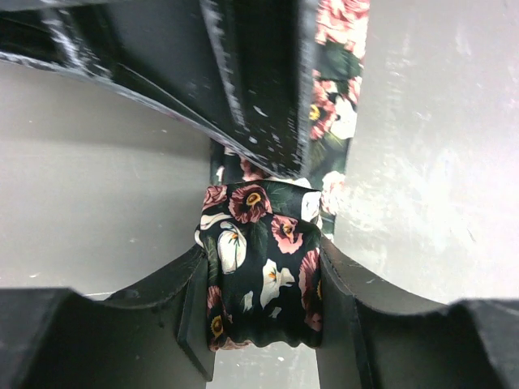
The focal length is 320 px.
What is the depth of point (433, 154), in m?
0.146
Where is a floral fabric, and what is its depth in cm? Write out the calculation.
Position in the image: (258, 235)
Edges: (257, 181), (260, 346)
Span in pixels = sqrt((260 - 257)^2 + (346 - 181)^2) = 165 px
Actual span: about 5.7 cm
Distance = focal length * actual span / span in pixels = 320 * 5.7 / 165 = 11.1 cm
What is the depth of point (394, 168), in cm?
14.7
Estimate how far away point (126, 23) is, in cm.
8.0
